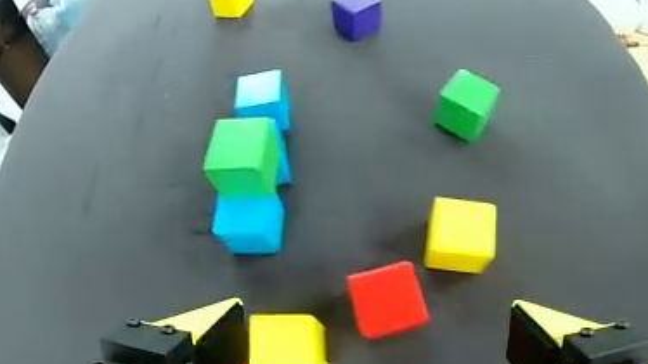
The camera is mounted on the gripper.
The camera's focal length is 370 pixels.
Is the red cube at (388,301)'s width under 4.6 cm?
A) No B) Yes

B) Yes

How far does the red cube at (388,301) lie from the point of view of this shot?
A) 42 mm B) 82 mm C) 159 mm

C) 159 mm

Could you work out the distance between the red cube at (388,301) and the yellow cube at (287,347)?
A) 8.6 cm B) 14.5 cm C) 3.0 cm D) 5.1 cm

D) 5.1 cm

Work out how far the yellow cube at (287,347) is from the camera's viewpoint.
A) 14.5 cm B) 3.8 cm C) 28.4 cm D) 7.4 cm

A) 14.5 cm

